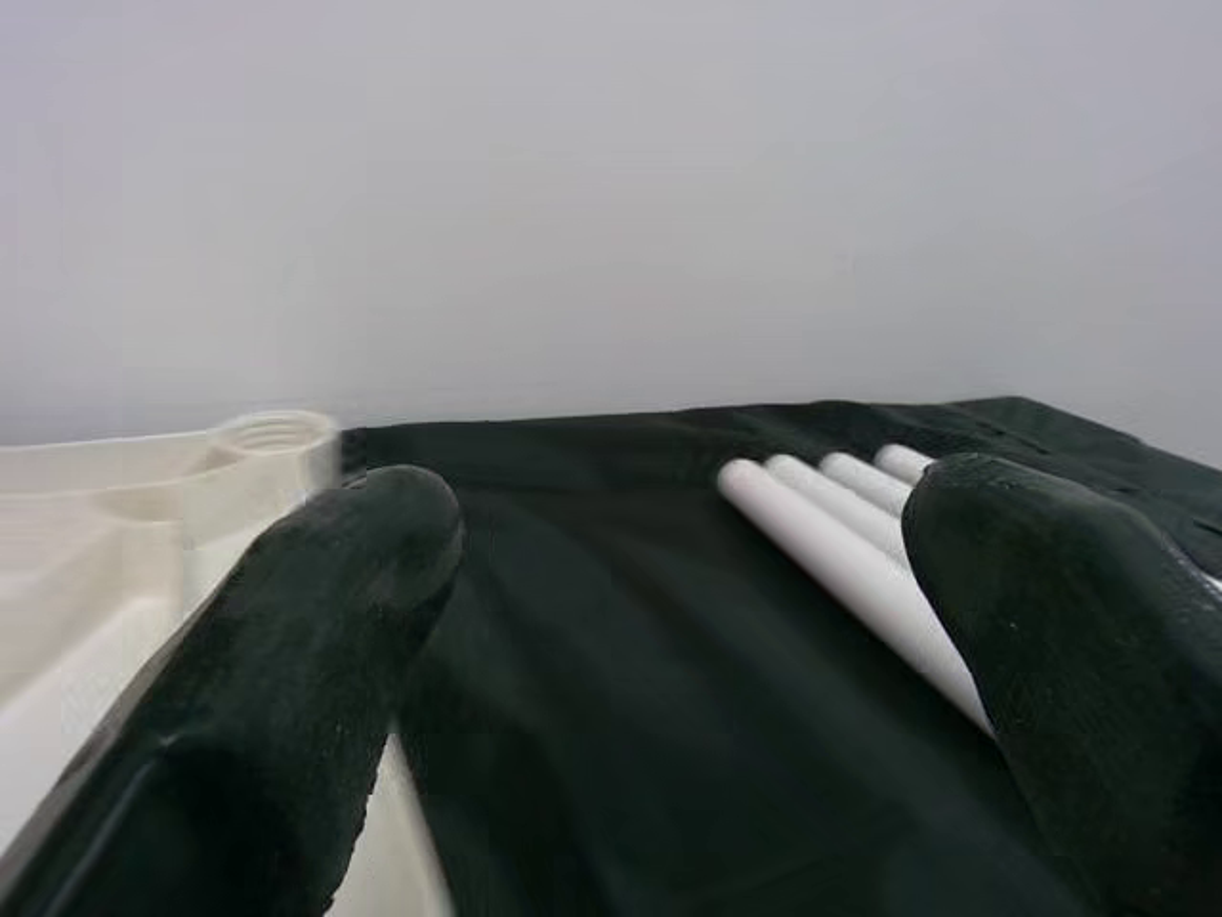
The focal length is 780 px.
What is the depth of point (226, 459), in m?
0.372
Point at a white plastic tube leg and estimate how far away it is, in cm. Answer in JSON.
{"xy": [850, 568], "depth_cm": 35.6}
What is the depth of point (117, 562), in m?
0.345
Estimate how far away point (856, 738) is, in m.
0.280
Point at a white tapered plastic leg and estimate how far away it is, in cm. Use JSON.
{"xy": [863, 478], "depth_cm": 44.7}
